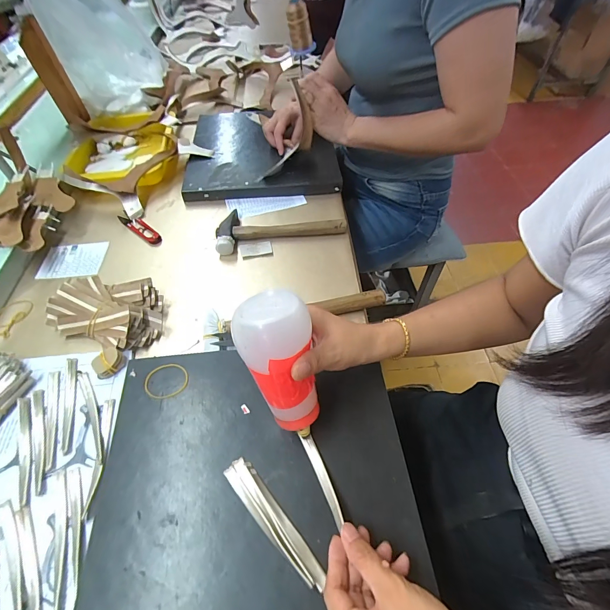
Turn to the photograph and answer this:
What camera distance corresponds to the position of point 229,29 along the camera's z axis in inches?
45.59

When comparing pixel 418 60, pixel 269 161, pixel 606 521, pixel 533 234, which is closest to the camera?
pixel 606 521

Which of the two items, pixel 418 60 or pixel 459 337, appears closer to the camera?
pixel 459 337

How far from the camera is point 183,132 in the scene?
768 mm

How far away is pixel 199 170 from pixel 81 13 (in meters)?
0.429

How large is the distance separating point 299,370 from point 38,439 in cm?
32.6

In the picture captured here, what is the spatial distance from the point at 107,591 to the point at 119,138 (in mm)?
788

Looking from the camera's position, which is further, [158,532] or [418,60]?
[418,60]

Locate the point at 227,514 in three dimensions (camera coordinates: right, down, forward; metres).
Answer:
(-0.073, 0.198, 0.312)

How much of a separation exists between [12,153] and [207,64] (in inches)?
26.33

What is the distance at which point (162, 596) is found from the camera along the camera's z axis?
278mm

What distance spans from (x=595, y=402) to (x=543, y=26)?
281.5 centimetres

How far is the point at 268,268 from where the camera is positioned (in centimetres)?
52.3

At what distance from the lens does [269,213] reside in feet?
1.971

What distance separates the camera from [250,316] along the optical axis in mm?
263

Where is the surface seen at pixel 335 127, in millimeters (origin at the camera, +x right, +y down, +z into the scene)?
(55, -318, 594)

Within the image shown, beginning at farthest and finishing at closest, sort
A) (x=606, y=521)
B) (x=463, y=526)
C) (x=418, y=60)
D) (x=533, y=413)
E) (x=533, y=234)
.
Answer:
(x=418, y=60) → (x=463, y=526) → (x=533, y=234) → (x=533, y=413) → (x=606, y=521)

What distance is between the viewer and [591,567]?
0.614ft

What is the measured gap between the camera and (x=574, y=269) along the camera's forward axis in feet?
0.747

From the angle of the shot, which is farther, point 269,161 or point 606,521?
point 269,161

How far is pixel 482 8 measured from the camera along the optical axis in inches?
16.22

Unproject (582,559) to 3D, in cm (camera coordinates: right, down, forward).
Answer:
(16.2, 14.9, 19.3)
